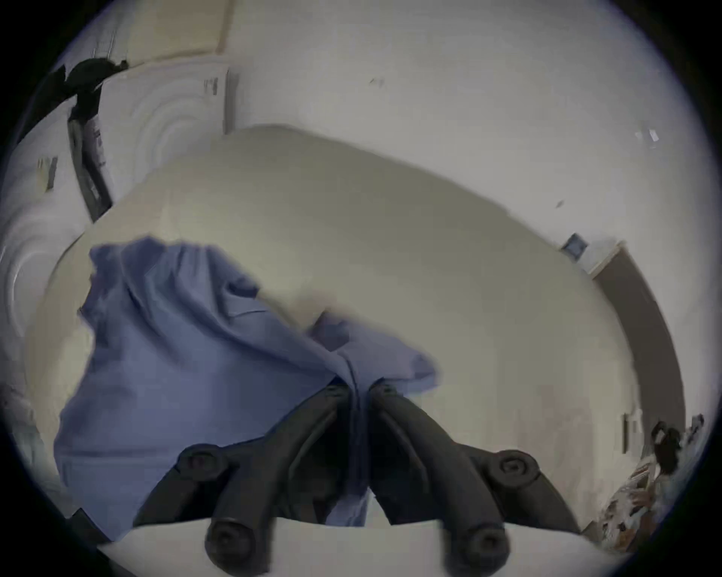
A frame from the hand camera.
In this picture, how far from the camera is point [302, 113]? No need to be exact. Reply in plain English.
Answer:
Its depth is about 674 mm.
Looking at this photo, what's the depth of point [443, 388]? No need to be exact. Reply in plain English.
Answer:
It's roughly 219 mm from the lens.
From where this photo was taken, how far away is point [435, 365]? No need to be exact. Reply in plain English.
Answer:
About 234 mm from the camera.
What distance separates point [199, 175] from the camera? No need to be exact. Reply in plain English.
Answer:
Around 360 mm.
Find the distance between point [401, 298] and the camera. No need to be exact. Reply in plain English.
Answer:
It's roughly 284 mm from the lens.
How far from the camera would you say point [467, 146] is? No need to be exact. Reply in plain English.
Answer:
Roughly 659 mm.
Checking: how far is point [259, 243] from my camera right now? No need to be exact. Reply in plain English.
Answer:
Depth: 278 mm.
